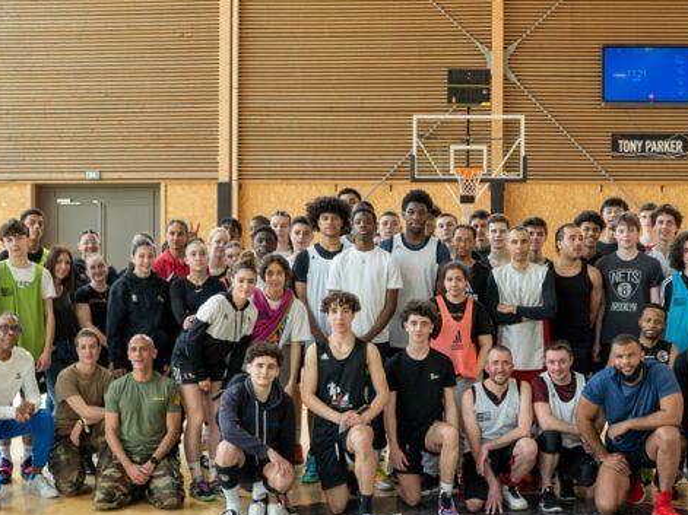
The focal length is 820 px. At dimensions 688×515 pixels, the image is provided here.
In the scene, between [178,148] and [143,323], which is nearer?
[143,323]

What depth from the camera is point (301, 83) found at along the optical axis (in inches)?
610

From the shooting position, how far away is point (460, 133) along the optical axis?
601 inches

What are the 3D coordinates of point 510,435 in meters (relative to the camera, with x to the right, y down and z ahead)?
(1.01, 1.08, 4.93)

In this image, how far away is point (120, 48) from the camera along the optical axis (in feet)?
51.8

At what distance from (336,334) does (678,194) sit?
1186 centimetres

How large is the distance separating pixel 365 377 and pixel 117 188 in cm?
1222

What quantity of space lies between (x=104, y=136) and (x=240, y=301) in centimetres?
1148

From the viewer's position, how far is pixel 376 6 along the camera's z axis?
15.4m

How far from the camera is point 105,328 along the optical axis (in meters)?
6.14

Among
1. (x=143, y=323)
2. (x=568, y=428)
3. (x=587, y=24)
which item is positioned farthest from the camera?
(x=587, y=24)

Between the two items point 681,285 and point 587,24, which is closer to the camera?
point 681,285

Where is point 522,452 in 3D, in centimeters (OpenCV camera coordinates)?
(108, 118, 490)

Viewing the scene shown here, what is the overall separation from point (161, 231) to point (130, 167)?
1.31 meters

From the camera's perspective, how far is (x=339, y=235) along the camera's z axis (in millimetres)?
5828

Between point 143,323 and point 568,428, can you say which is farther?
point 143,323

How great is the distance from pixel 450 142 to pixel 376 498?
10.8 m

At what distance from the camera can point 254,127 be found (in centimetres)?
1563

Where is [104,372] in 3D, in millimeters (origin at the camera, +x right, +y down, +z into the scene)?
(-1607, 780, 5676)

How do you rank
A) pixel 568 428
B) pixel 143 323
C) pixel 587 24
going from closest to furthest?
pixel 568 428 < pixel 143 323 < pixel 587 24

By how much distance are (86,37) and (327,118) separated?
187 inches

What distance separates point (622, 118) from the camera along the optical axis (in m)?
15.1

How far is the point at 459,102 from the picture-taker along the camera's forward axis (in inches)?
593
